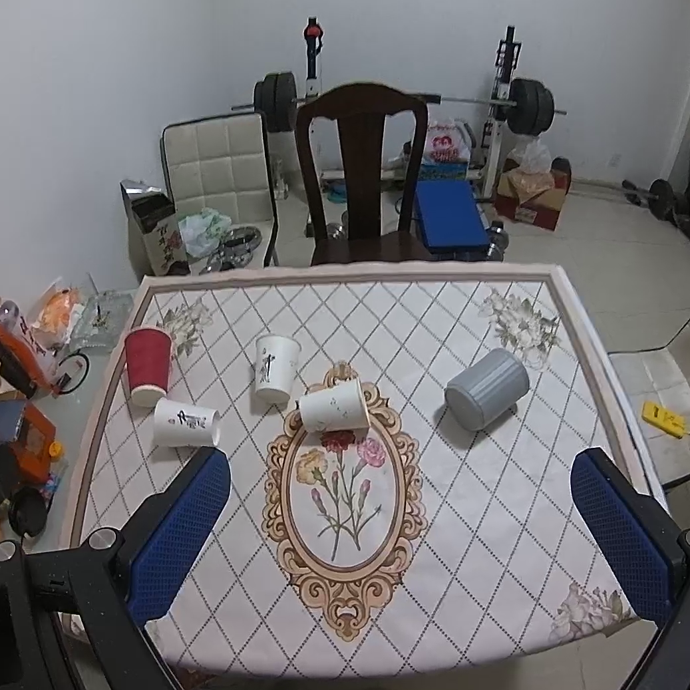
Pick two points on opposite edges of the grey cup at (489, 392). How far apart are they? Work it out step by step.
Actual span: about 7.8 cm
Opposite edges: (470, 367), (504, 412)
Span in the image = sqrt((504 - 470)^2 + (412 - 367)^2) = 56 px
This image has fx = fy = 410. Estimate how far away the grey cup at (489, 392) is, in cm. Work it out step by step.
Distance from the camera = focal length * actual span / span in the image = 410 * 7.8 / 56 = 57.1 cm
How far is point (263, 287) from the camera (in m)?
0.749
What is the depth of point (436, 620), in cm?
39.6
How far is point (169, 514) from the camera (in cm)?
7.7
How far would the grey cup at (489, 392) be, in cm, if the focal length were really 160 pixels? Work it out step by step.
Distance from the camera = focal length * actual span / span in the image = 160 * 7.8 / 56 = 22.3 cm
